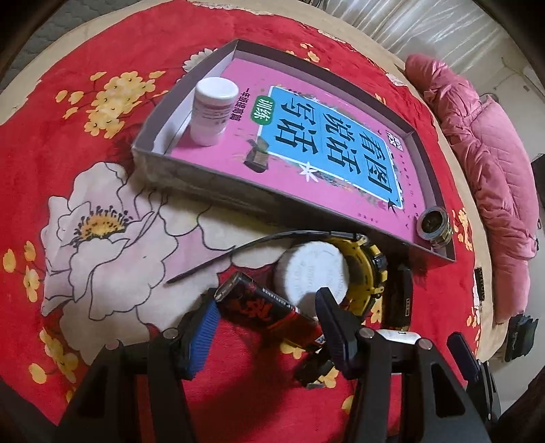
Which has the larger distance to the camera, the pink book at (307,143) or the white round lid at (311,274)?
pink book
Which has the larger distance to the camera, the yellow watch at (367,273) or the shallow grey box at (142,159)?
yellow watch
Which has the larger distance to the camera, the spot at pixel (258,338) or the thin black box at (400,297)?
thin black box at (400,297)
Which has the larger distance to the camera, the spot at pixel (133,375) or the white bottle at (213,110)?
white bottle at (213,110)
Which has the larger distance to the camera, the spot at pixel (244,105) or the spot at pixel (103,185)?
spot at pixel (244,105)
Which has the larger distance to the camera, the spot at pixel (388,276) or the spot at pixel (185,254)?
spot at pixel (388,276)
